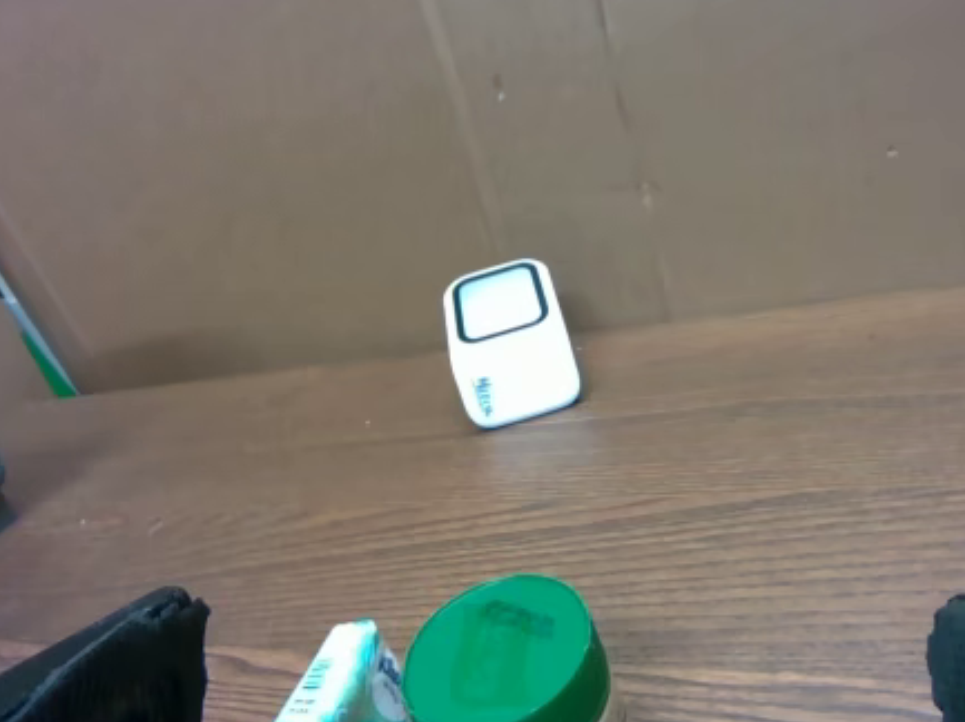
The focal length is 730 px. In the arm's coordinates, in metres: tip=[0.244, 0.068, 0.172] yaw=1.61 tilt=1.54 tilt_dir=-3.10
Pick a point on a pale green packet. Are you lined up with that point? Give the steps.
Pale green packet: at (342, 720)
Spot straight below the gripper: below the picture
Offset right in the picture ≈ -0.134 m
Offset up in the picture ≈ 0.116 m
Picture right, in the arm's axes = (cos(yaw), sin(yaw)) = (cos(1.61), sin(1.61)) = (-0.039, 0.999)
Picture up, in the arm's axes = (-sin(yaw), cos(yaw)) = (-0.999, -0.039)
Move = offset right · picture right + offset up · picture up = -0.134 · (-0.039, 0.999) + 0.116 · (-0.999, -0.039) = (-0.111, -0.138) m
New position = tip + move = (0.244, 0.068) + (-0.111, -0.138) = (0.133, -0.070) m
Distance to move = √((-0.111)² + (-0.138)²) = 0.177 m
Lined up (within 0.02 m)? 0.177 ≥ 0.02, so no
